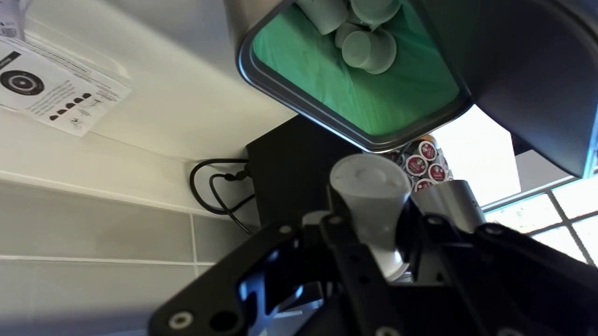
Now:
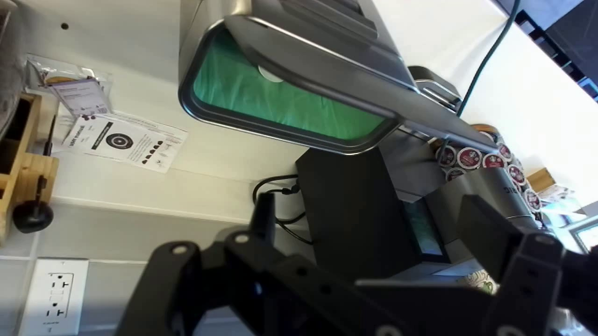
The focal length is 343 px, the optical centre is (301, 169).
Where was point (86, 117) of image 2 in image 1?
out of view
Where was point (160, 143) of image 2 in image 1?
[85, 95]
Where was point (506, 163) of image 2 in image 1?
[446, 174]
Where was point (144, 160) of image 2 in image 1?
[53, 116]
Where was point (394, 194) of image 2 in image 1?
hidden
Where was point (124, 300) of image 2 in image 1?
[14, 313]
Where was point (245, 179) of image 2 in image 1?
[180, 158]
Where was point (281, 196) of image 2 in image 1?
[222, 182]
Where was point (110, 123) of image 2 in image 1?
[16, 54]
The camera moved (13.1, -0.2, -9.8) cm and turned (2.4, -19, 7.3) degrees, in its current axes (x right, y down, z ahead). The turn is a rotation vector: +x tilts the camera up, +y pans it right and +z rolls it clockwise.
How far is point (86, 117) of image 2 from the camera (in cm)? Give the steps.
In image 1: out of view, so can't triangulate
Depth by eye ≈ 55.7 cm
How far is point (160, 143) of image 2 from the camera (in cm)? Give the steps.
In image 1: (85, 95)
Lens distortion: small
Corrected for the turn = (85, 95) rotated by (-2.4, 19, -7.3) degrees = (216, 136)
Shift in x = 216 − 160 = 56 px
Pixels from centre = 216 − 301 = -85 px
Depth = (focal length × move right − pixels from centre × move ahead) ÷ shift = (343 × 13.1 − (-85) × (-9.8)) ÷ 56 = (4493.3 − 833) ÷ 56 = 3660.3 ÷ 56 = 65.4 cm
